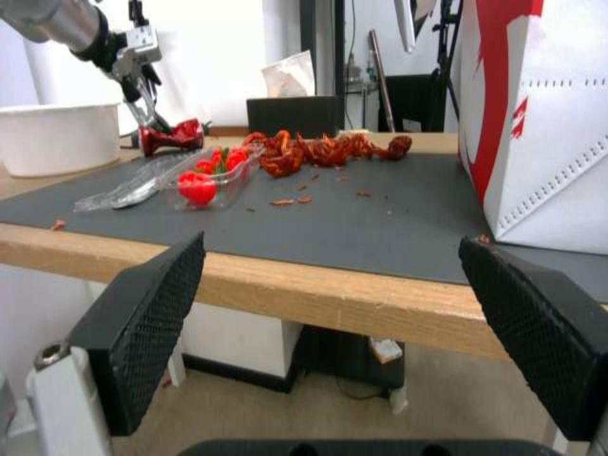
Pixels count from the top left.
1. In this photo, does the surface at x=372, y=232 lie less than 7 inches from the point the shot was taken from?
no
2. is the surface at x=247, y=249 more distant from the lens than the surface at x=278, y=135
no
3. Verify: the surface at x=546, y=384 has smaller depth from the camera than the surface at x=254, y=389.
yes
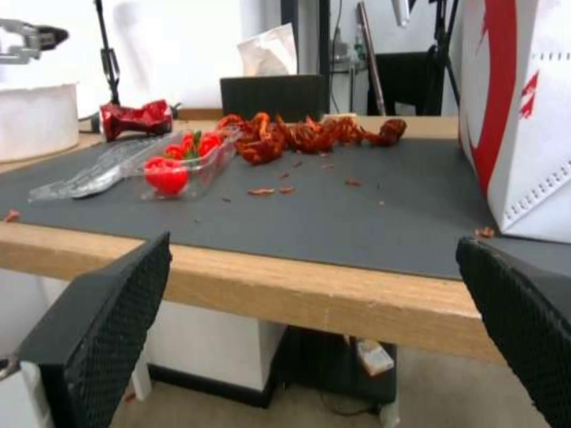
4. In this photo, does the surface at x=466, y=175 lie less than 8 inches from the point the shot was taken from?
no
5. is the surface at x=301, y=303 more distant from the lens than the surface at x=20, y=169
no
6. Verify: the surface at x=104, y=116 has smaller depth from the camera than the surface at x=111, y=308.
no
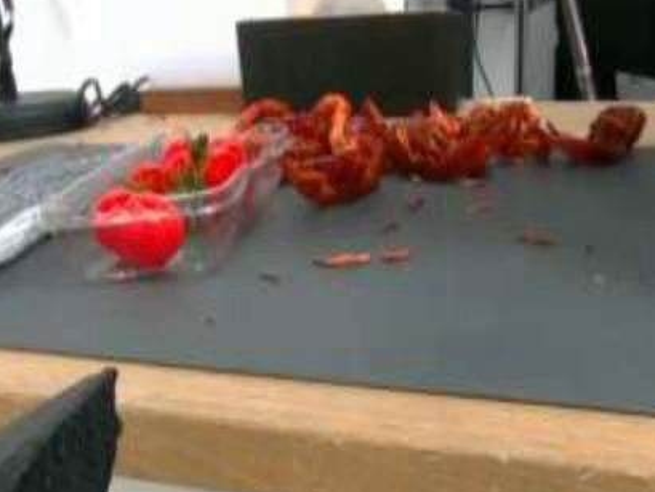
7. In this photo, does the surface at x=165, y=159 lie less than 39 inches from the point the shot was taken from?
yes
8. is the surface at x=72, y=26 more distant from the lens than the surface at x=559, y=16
no
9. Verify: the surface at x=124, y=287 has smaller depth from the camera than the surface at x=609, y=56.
yes
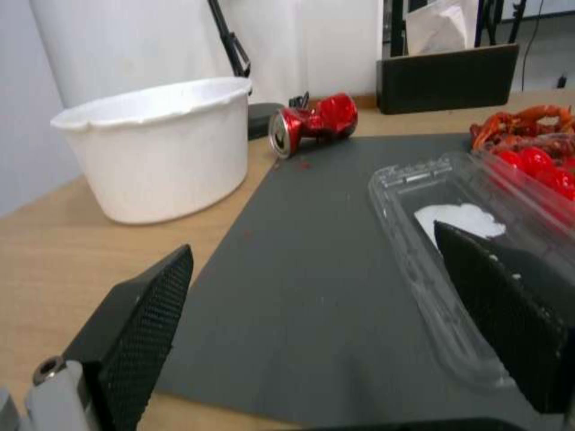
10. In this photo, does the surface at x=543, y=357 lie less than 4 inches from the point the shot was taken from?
yes
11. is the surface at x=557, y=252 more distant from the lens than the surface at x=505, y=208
no
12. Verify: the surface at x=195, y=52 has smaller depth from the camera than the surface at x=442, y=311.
no
